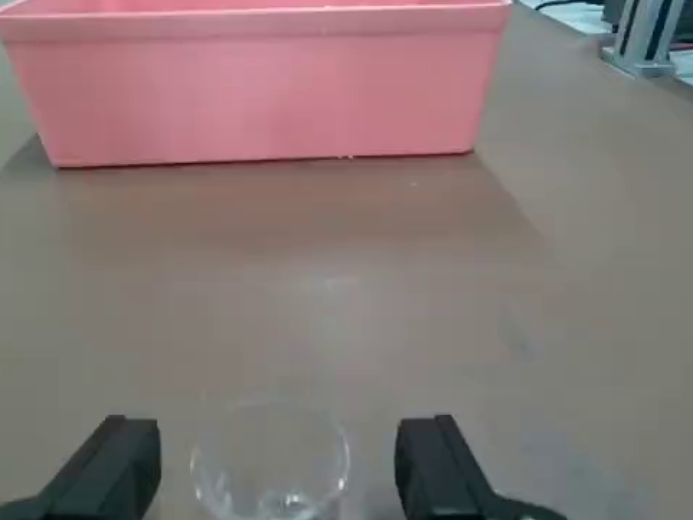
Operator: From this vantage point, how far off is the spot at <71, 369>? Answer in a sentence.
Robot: Seen from the camera, the spot at <71, 369> lies at a depth of 0.223 m.
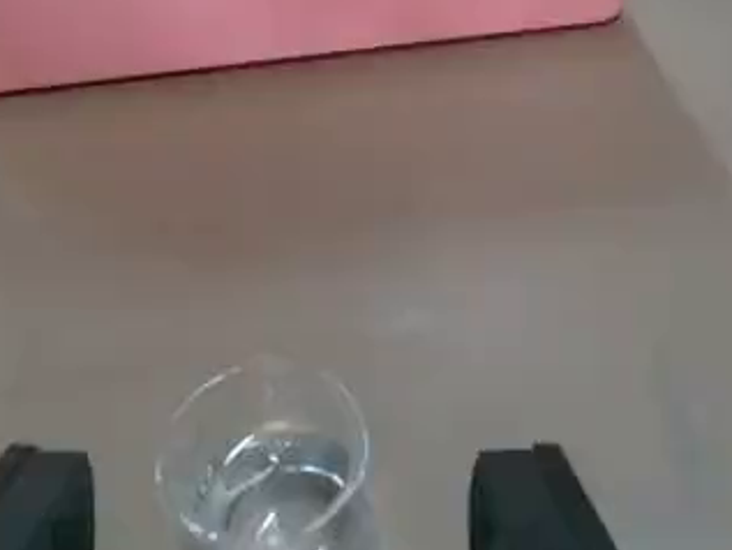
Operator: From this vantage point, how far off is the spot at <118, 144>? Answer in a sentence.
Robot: Seen from the camera, the spot at <118, 144> lies at a depth of 0.325 m.
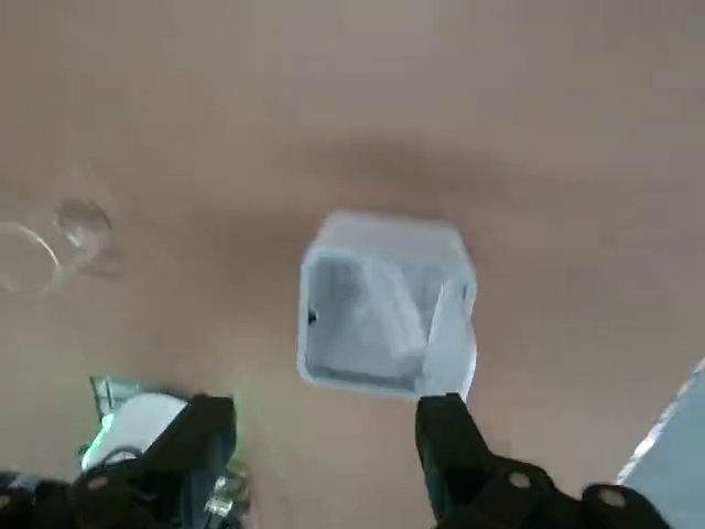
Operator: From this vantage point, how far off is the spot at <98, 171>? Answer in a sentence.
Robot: Seen from the camera, the spot at <98, 171> lies at a depth of 0.467 m.
